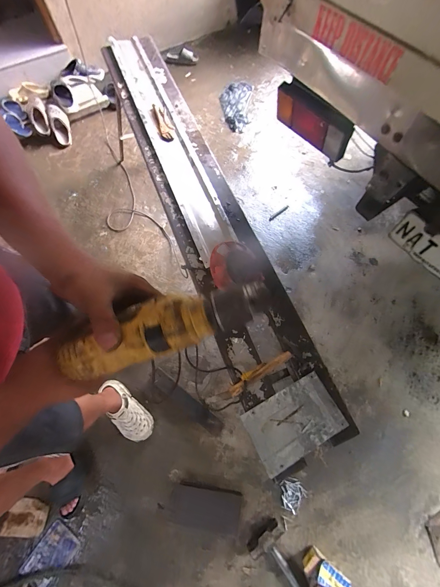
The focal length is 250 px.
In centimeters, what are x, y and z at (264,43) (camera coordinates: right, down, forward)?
(14.5, -81.8, 82.4)

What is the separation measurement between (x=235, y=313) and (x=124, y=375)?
70.7 centimetres

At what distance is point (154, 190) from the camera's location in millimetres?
1554

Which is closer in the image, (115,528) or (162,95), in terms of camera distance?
(115,528)

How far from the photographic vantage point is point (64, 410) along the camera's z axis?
62.9cm

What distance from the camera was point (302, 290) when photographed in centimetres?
141.0

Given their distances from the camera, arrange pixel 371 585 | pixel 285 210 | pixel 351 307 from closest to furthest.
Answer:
pixel 371 585 → pixel 351 307 → pixel 285 210

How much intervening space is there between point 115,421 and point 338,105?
138.7cm

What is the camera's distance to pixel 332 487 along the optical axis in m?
1.04

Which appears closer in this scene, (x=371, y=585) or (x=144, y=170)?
(x=371, y=585)

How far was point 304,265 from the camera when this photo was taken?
1.48m

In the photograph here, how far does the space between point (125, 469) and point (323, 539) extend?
2.742 feet

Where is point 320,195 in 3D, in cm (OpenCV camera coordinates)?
(68.6, -66.5, 171.6)

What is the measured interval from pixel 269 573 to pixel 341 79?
166.5 cm

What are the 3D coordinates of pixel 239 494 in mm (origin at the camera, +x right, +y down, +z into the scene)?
(78, 806, 1014)

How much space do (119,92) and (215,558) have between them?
6.501 feet

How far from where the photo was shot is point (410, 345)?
1.31m

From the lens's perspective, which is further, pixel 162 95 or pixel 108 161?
pixel 108 161

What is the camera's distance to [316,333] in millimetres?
1324

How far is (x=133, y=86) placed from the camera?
1.11 m

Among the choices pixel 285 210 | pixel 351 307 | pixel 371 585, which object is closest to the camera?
pixel 371 585

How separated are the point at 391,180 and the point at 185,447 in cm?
123.6

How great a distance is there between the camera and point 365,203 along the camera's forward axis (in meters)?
0.82
